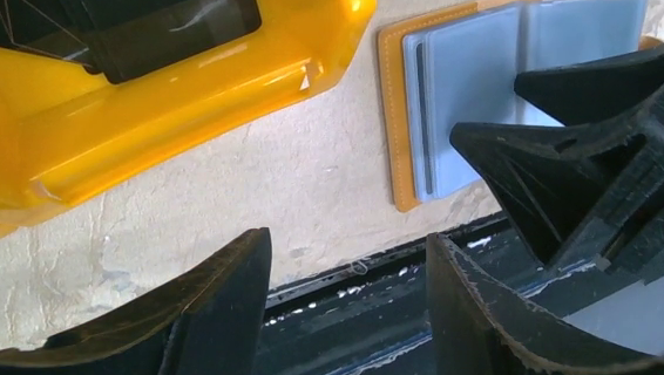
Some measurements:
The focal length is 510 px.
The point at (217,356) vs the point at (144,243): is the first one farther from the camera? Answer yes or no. No
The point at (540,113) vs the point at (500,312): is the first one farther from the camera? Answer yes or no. Yes
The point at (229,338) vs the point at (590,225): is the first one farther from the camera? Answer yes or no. No
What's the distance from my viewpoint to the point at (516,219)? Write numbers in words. Two hundred twenty-four millimetres
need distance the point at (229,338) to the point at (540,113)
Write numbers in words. Two hundred thirty-two millimetres
